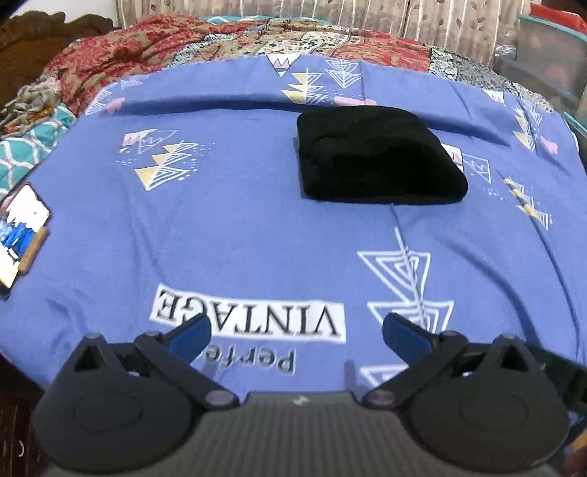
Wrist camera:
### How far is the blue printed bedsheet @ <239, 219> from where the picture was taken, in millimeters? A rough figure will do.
291 mm

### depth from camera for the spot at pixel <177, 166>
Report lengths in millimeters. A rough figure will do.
358 mm

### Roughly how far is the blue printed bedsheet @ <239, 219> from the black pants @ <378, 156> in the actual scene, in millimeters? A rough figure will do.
174 mm

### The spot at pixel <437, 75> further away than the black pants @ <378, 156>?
yes

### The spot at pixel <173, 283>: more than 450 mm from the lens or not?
no

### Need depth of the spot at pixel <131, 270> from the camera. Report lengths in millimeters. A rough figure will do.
238 mm

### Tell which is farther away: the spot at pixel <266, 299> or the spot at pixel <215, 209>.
the spot at pixel <215, 209>

